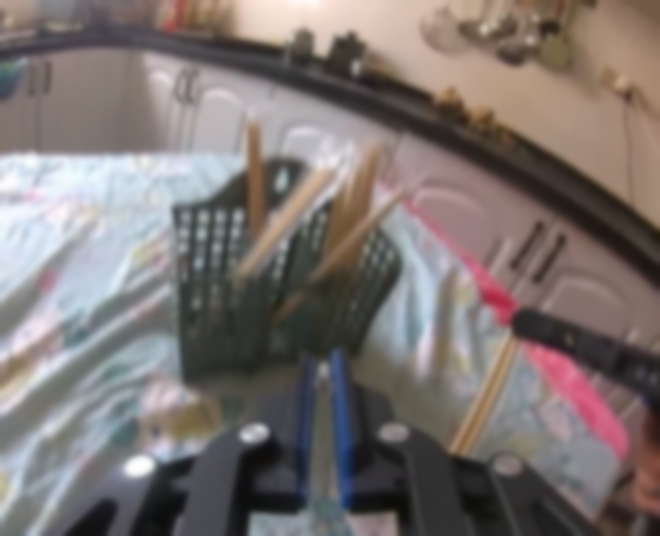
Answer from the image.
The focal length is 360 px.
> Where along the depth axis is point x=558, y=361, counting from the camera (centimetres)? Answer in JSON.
{"value_cm": 45.0}
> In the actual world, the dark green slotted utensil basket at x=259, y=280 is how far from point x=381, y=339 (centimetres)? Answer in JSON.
{"value_cm": 18.6}
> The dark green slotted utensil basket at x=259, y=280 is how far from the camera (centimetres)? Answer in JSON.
{"value_cm": 23.8}
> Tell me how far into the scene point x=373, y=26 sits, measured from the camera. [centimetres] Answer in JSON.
{"value_cm": 120.0}
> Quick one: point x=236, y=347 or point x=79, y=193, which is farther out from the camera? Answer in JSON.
{"value": "point x=79, y=193"}
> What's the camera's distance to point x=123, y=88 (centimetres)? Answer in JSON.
{"value_cm": 123.6}
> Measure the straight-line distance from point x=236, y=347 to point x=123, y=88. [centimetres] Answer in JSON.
{"value_cm": 150.7}
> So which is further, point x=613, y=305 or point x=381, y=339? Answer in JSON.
{"value": "point x=613, y=305"}
